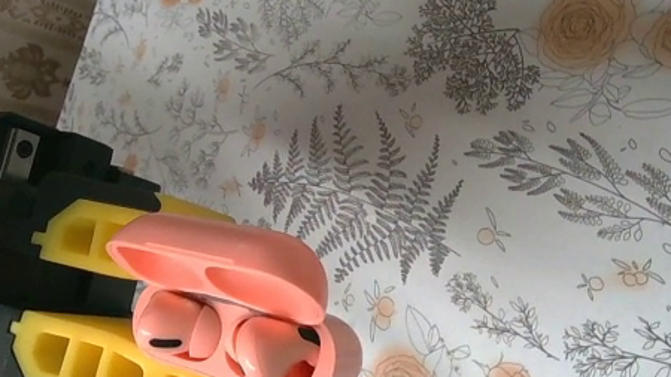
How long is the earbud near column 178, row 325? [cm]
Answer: 2.0
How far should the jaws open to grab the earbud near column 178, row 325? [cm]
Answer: 1.4
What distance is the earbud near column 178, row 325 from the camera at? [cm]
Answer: 14.2
